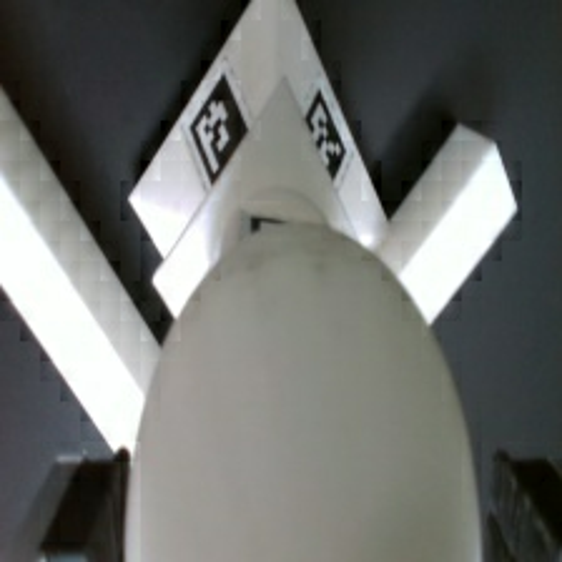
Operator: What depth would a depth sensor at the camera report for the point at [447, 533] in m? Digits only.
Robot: 0.060
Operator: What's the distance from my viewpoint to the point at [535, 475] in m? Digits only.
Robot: 0.076
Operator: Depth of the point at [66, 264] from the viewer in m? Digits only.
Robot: 0.159
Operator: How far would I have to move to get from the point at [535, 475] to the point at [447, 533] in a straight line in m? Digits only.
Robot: 0.028
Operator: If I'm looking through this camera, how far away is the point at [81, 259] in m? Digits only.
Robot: 0.167
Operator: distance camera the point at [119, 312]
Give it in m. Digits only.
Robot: 0.175
